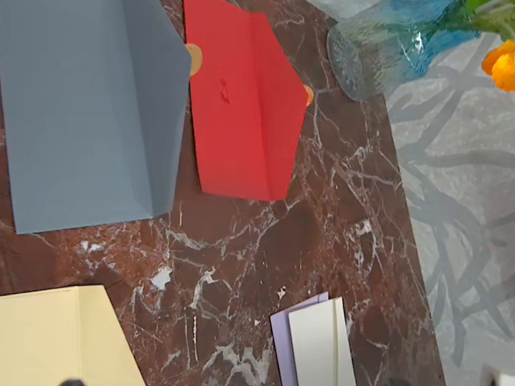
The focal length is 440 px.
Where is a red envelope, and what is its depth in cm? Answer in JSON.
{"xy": [252, 98], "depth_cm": 50.7}
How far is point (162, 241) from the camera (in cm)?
36.2
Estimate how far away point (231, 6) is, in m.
0.522
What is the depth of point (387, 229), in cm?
69.9
